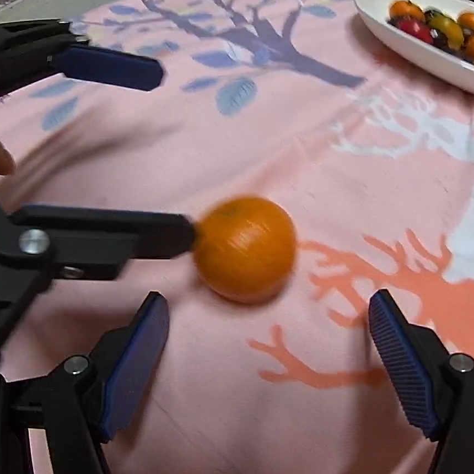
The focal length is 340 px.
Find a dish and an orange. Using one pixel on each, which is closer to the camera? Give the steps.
Dish: at (469, 69), depth ≈ 19.8 cm
Orange: at (246, 254), depth ≈ 11.4 cm
Comparison: 11.4 < 19.8
Closer: orange
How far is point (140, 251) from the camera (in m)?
0.094
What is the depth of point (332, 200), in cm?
16.7
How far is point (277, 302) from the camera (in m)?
0.132
